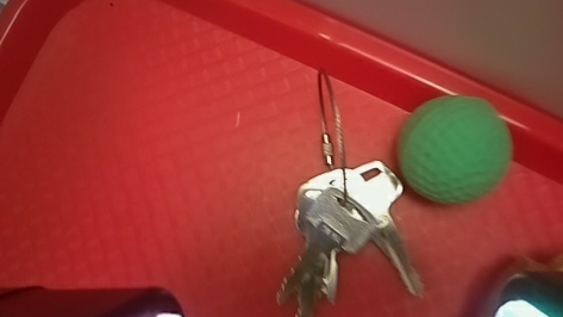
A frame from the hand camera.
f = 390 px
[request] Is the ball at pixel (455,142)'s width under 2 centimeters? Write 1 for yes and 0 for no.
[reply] 0
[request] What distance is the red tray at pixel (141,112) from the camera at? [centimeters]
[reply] 17.5
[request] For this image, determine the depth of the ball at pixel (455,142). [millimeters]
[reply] 138
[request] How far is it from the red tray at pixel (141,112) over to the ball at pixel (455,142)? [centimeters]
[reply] 13.5
